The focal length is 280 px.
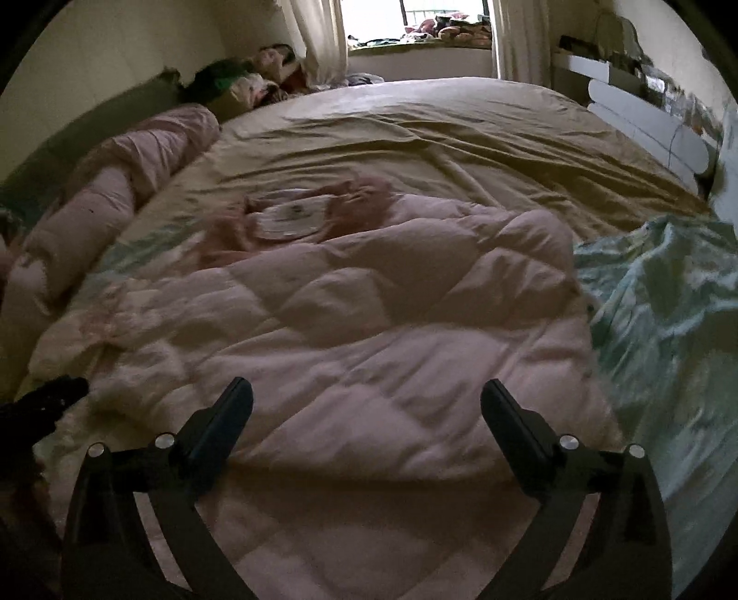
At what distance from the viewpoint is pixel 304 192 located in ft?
1.161

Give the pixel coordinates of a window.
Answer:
(416, 18)

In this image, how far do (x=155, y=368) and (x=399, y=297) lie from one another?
0.626 feet

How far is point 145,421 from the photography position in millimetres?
139

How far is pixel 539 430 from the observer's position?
0.071 m

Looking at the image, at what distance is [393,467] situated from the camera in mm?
113

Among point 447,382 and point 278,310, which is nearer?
point 447,382

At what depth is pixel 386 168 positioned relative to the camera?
394 millimetres

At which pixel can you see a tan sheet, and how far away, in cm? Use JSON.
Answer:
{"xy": [438, 138], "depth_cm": 43.0}

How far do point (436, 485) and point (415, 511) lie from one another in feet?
0.073

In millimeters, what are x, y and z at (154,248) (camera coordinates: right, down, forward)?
(-399, -103, 413)

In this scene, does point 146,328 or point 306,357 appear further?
point 146,328

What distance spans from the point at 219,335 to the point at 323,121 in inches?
28.27

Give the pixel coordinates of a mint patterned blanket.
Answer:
[668,314]

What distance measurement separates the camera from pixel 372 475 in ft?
0.370

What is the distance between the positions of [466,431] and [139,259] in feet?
1.952

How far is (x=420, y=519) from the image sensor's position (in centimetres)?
10.8

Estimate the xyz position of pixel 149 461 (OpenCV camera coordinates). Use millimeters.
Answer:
(-63, 46, 54)

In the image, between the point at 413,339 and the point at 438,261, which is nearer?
the point at 413,339

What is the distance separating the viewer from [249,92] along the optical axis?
1289 mm
